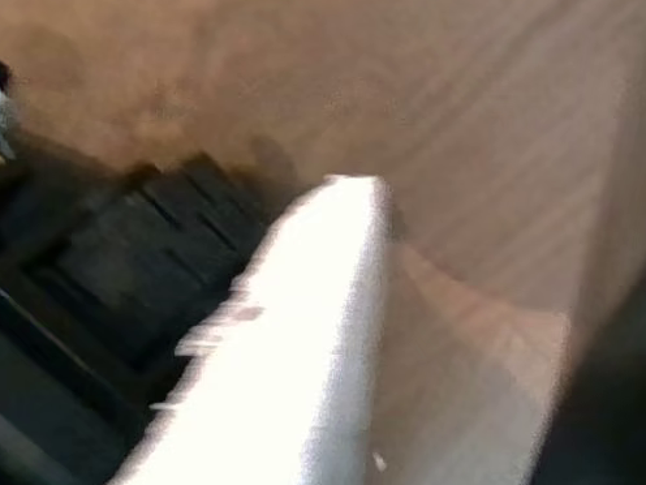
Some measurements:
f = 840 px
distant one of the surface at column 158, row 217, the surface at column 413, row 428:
the surface at column 413, row 428
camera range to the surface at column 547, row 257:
44.1 cm
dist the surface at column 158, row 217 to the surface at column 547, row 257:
19.7 cm
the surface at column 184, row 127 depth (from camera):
49.4 cm
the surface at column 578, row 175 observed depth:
41.5 cm
